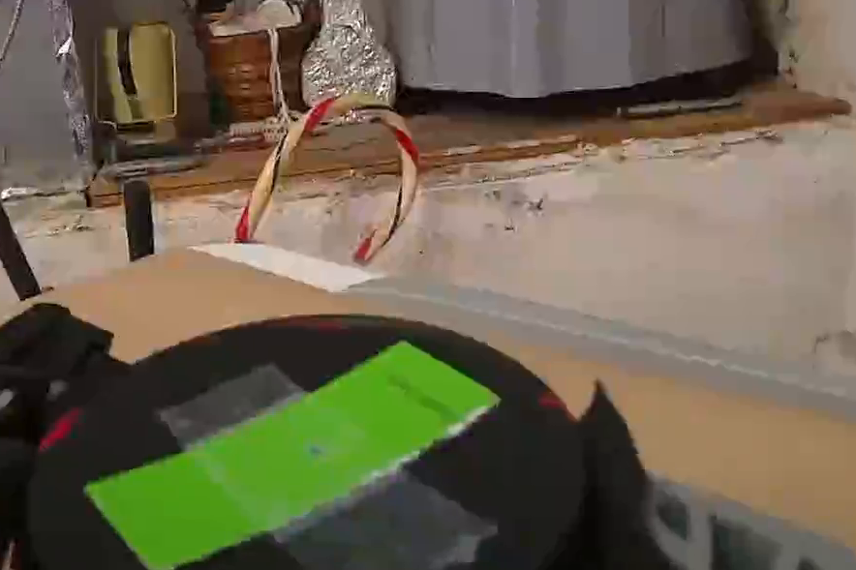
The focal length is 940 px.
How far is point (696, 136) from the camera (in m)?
1.308
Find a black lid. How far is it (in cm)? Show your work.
Location: (311, 485)
Edges: (22, 556), (582, 524)
Apparent span = sqrt((582 - 22)^2 + (556 - 524)^2) = 561 px
Physical span: about 5.9 cm
Depth = focal length * physical span / apparent span = 940 * 5.9 / 561 = 9.9 cm
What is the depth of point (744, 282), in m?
1.371
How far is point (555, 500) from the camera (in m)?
0.099
